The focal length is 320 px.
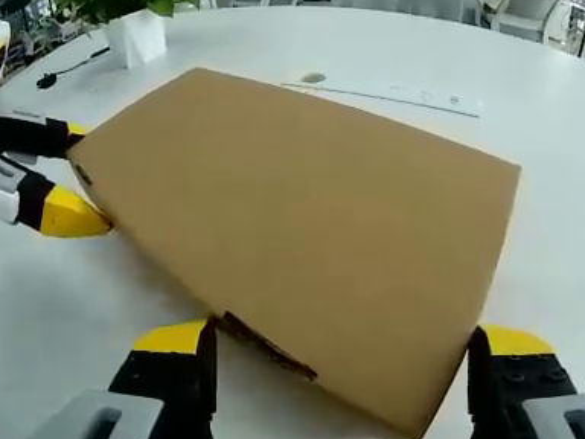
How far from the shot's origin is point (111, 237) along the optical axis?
0.275 m

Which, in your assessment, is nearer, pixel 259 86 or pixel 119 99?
pixel 259 86

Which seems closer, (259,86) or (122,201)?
(122,201)

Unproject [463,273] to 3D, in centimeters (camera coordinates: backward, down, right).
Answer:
(-11.3, 2.3, 6.7)

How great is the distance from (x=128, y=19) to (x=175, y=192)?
1.998ft

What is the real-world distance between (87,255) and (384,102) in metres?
0.394

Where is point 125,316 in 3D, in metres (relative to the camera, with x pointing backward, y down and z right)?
(-0.219, 0.078, -0.131)

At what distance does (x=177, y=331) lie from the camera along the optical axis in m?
0.104

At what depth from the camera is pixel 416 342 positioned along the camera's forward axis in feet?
0.329

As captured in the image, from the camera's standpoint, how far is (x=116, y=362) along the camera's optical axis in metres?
0.193

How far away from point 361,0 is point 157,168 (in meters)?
1.177

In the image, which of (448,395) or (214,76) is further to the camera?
(214,76)

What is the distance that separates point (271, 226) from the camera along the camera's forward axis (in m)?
0.141

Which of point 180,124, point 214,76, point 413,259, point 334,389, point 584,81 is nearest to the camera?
point 334,389

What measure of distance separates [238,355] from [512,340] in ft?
0.529

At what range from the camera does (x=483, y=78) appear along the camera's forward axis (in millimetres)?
443

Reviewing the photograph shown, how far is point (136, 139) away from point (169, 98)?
2.12 inches

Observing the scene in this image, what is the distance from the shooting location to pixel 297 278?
123 millimetres

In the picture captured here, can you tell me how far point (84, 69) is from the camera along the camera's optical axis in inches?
28.10

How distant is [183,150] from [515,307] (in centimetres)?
25.3

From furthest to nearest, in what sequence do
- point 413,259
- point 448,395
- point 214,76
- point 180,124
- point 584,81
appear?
point 584,81 > point 214,76 > point 180,124 > point 448,395 > point 413,259

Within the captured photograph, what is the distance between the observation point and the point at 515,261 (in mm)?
213

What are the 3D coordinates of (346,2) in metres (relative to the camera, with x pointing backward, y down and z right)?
(-1.017, -0.831, 0.190)
